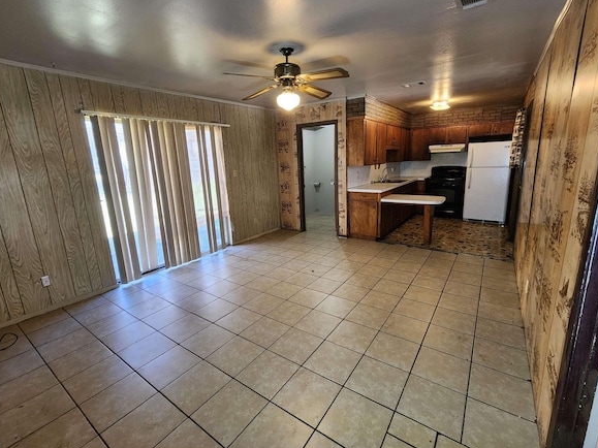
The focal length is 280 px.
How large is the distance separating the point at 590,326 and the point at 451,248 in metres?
3.56

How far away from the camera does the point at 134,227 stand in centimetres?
371

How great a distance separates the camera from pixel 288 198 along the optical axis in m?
5.82

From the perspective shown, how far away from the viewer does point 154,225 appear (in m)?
3.90

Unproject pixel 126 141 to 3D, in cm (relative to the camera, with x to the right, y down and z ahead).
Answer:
(-214, -102, 351)

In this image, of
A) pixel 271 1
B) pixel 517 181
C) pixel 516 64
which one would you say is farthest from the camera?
pixel 517 181

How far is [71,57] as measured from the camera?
8.53ft

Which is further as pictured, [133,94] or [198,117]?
[198,117]

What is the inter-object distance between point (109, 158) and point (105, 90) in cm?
78

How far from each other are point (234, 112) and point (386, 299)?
3934 mm

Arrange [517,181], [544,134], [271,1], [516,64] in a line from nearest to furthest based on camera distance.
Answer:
1. [271,1]
2. [544,134]
3. [516,64]
4. [517,181]

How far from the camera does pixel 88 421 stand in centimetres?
170

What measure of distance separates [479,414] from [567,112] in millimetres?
1844

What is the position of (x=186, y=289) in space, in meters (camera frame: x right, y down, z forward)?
(-1.37, 0.80, 3.41)

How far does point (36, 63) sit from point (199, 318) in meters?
2.89

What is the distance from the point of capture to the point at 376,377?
1.90 m

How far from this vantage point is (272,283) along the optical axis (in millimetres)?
3460

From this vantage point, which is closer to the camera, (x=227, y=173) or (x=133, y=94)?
(x=133, y=94)

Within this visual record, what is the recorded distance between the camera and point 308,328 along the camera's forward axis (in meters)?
2.49

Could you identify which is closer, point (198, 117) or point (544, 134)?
point (544, 134)

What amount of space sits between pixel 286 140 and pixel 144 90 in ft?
8.47

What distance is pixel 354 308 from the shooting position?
278 centimetres

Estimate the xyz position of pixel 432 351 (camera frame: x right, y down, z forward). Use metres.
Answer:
(1.04, 0.99, 2.12)
